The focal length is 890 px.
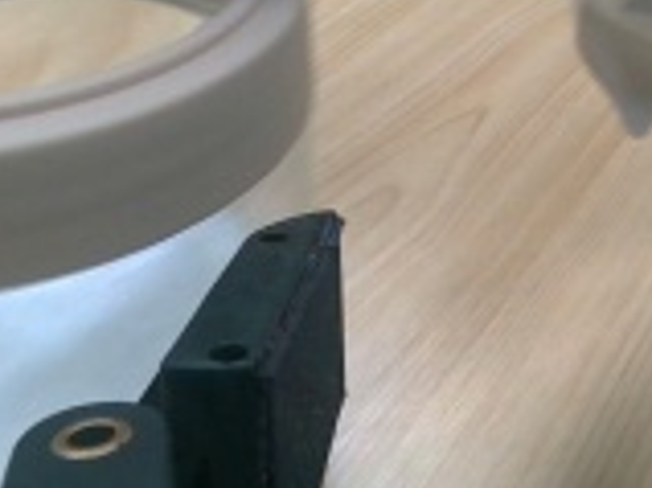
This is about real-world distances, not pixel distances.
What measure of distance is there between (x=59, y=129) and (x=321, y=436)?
0.038 meters

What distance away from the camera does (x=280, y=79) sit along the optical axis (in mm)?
101

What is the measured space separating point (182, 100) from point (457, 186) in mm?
151

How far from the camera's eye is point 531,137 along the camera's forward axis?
250 millimetres

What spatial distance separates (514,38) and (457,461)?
17.8 centimetres

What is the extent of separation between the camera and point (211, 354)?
2.97 inches

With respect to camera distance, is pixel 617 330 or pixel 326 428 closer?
pixel 326 428

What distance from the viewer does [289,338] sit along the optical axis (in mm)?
79

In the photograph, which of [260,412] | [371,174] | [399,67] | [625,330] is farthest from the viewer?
[399,67]

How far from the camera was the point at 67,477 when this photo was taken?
6.6 cm

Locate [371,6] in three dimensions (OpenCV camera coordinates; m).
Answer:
(0.017, -0.085, 0.317)

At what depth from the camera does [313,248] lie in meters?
0.094

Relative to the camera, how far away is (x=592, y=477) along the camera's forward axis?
160 mm

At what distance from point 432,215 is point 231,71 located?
0.444ft

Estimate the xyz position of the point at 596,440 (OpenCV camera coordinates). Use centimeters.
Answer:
(5.3, 3.8, 16.7)

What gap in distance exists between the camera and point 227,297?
8.5 cm

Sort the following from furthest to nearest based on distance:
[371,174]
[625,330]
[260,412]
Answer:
1. [371,174]
2. [625,330]
3. [260,412]

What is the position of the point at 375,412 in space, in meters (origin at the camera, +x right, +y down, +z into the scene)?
(0.010, 0.033, 0.174)

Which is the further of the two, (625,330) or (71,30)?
(71,30)

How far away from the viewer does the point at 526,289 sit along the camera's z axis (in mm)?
200

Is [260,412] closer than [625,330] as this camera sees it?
Yes

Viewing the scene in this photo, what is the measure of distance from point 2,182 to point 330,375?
1.44 inches

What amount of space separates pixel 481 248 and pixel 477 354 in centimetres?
3.5
